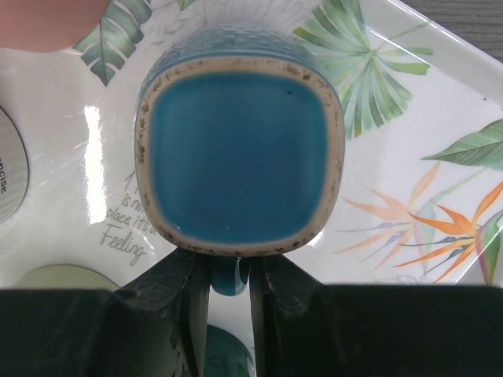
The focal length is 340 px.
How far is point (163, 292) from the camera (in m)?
0.076
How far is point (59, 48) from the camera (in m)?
0.166
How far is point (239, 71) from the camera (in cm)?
7.9
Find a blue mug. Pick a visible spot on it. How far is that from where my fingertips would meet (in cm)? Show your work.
Where the fingertips would meet: at (229, 234), depth ~ 14.9 cm
Blue mug: at (239, 131), depth ~ 8.2 cm
Forward = object depth - fingertip depth = 8.2 - 14.9 = -6.7 cm
Right of the fingertips ~ 0.4 cm
Down from the fingertips ~ -3.3 cm
Straight-line distance = sqrt(forward**2 + right**2 + down**2) = sqrt((-6.7)**2 + 0.4**2 + (-3.3)**2) = 7.5 cm
